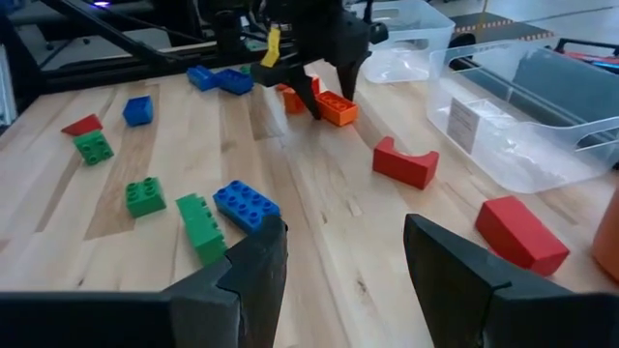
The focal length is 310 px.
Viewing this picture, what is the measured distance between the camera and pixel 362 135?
0.404 meters

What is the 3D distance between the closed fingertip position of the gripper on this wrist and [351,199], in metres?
0.209

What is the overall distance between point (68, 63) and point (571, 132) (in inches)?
33.15

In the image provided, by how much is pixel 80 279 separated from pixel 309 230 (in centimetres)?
19.9

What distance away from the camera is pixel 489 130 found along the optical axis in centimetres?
30.8

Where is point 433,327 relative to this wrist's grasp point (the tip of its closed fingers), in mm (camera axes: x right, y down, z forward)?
(22, 23, -23)

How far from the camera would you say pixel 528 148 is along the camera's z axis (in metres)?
0.277

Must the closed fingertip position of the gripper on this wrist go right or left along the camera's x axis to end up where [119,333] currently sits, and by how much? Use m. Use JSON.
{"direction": "left", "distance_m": 0.033}

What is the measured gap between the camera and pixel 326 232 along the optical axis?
286mm

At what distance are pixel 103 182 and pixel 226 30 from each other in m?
0.380

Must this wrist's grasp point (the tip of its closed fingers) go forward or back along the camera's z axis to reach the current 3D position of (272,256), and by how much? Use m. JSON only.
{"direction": "back", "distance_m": 0.023}

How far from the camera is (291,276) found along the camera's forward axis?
25.3 cm

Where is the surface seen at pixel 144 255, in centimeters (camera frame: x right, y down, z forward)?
(-15.2, 7.0, 27.8)

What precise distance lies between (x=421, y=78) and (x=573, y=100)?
8.37 inches

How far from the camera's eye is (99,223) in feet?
1.019

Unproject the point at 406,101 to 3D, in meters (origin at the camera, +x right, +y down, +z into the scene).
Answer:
(0.137, -0.112, 0.464)

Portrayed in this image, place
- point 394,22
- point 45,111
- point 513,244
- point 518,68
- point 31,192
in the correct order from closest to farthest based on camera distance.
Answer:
point 513,244
point 31,192
point 518,68
point 45,111
point 394,22

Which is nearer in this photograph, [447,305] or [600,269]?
[447,305]

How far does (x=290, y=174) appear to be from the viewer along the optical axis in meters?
0.353

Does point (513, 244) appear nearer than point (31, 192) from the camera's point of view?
Yes

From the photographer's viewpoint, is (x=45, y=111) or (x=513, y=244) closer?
(x=513, y=244)

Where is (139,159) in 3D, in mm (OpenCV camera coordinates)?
(-221, -23, 394)

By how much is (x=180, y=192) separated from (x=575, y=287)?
364mm

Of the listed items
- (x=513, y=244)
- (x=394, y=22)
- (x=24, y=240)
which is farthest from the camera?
(x=394, y=22)

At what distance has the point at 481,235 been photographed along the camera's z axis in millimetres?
272

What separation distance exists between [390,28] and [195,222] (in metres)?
0.574

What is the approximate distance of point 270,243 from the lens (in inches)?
3.30
